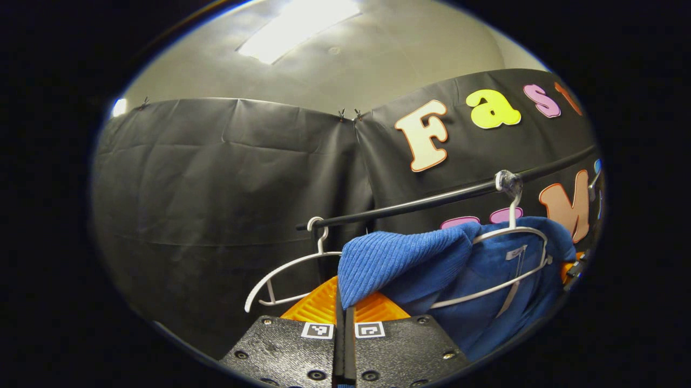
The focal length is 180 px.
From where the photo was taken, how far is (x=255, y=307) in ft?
1.054

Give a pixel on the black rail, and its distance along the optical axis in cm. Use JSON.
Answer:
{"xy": [432, 200], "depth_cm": 19.2}

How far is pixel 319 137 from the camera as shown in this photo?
652mm

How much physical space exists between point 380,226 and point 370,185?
0.213 meters

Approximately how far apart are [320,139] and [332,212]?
33.1 cm

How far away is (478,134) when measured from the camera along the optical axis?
0.391 metres

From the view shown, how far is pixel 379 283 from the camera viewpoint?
0.324 feet

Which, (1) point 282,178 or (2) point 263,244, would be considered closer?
(2) point 263,244

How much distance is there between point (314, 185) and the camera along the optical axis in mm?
567

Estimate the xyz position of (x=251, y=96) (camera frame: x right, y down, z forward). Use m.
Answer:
(-0.441, -0.538, 0.595)

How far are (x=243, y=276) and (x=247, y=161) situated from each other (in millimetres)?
356

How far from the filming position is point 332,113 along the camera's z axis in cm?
79.8

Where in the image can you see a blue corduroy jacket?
(486, 269)

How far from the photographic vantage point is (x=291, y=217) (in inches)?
18.67

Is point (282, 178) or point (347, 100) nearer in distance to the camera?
point (282, 178)

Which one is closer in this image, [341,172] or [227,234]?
[227,234]

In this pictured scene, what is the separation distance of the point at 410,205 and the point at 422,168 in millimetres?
416

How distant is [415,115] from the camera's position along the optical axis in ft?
1.850

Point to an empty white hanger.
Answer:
(286,269)

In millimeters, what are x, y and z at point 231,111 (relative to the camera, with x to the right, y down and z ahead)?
(-380, -326, 421)
